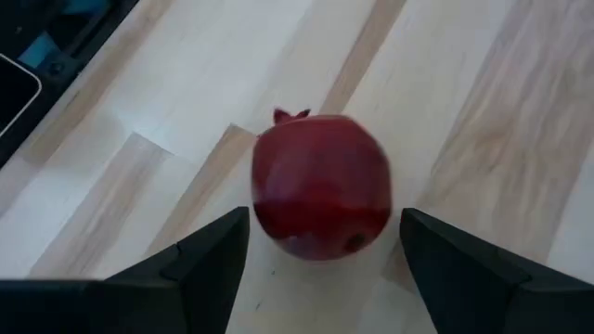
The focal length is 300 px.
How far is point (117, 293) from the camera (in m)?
0.041
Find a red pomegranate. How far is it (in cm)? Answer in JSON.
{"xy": [321, 186], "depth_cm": 8.8}
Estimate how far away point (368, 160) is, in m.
0.095
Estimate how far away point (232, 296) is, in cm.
8.9
